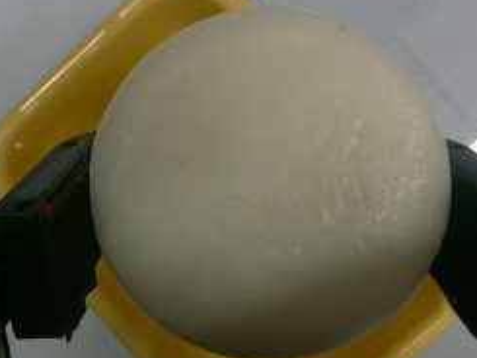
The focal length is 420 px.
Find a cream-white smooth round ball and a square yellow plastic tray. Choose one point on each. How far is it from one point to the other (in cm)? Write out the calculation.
Cream-white smooth round ball: pixel (271, 170), depth ~ 6.7 cm
Square yellow plastic tray: pixel (59, 111), depth ~ 13.2 cm
Difference across the image ~ 6.0 cm
Depth difference = 13.2 - 6.7 = 6.5 cm
Total distance = sqrt(difference across the image**2 + depth difference**2) = sqrt(6.0**2 + 6.5**2) = 8.8 cm
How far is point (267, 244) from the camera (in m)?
0.07
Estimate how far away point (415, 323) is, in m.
0.12
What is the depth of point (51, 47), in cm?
16.0
